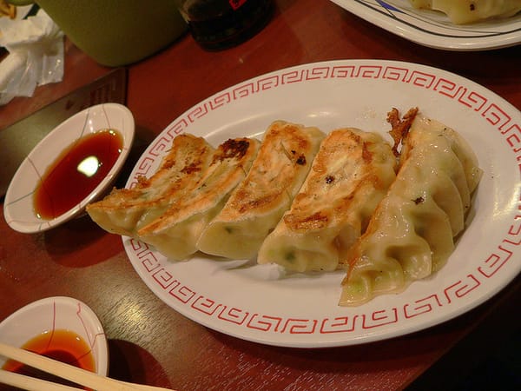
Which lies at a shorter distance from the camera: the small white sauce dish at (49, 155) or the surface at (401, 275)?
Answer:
the surface at (401, 275)
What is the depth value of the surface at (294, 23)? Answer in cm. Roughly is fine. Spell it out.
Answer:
forty-five centimetres
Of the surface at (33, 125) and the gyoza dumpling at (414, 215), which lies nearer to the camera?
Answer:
the gyoza dumpling at (414, 215)
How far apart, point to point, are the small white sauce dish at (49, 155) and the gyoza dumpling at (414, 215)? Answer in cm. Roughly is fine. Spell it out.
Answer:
twenty-five centimetres
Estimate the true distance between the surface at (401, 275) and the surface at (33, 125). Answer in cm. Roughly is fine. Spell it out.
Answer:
thirty-one centimetres
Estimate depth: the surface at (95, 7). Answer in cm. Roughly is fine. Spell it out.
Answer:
forty-six centimetres
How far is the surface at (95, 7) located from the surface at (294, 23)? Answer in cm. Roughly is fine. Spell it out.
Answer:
twelve centimetres
